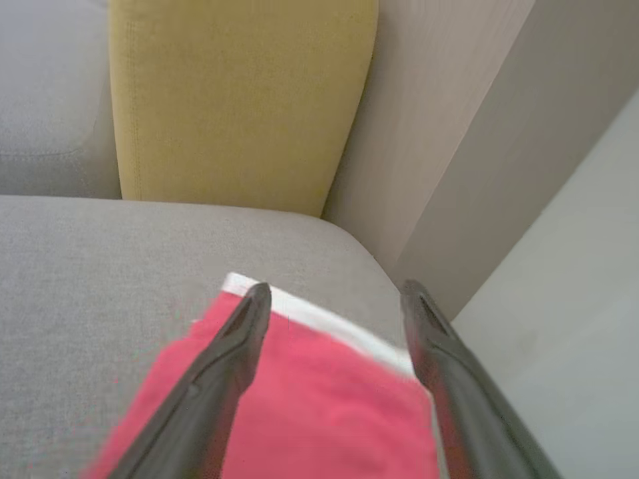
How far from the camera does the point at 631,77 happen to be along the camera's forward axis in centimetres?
35.2

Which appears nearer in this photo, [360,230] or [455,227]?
[455,227]

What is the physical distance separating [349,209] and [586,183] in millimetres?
320

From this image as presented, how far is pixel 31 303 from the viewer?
0.214m

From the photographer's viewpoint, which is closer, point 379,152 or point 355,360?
point 355,360

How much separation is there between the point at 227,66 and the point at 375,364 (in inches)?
13.58

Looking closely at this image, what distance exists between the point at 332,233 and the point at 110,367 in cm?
28.2

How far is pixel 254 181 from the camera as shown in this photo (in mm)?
468

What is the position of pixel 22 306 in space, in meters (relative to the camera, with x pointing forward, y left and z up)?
(0.211, 0.192, -0.043)

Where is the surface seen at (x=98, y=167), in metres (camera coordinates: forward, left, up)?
(0.482, 0.315, 0.102)

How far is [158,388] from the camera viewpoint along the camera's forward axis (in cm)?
19.4

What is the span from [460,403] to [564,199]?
49.1cm

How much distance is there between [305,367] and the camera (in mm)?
238

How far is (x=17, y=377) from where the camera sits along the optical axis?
0.175 m

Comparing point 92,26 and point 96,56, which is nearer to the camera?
point 96,56

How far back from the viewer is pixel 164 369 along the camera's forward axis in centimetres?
20.5

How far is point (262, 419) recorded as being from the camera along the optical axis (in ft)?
0.653

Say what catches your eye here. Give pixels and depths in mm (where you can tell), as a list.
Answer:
- yellow cushion [238, 93]: 395 mm
- pale wall [604, 232]
- garment [310, 406]: 214 mm
